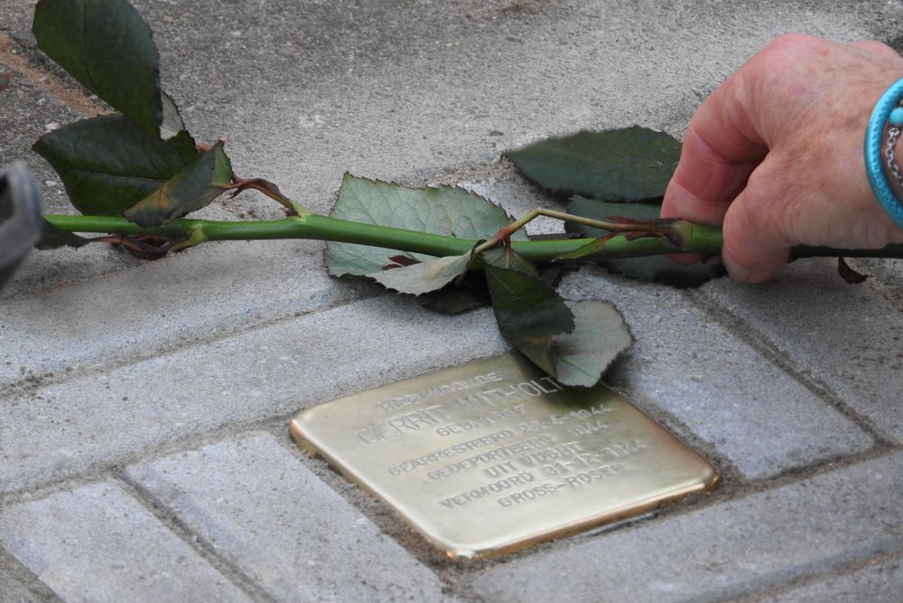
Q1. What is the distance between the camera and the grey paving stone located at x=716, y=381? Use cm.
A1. It's about 60.5 centimeters away.

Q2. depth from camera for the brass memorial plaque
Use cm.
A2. Roughly 57.1 centimeters.

